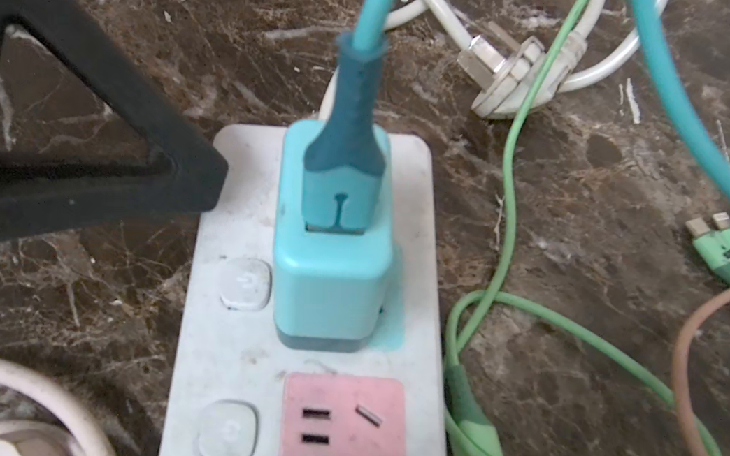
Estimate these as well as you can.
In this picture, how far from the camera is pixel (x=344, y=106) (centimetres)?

7.9 cm

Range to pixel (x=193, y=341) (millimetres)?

127 mm

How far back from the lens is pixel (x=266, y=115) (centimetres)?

21.5 cm

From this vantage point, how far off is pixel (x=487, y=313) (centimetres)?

18.0 cm

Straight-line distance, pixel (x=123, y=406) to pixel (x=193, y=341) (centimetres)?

4.4 cm

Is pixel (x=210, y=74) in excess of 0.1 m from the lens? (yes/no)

yes

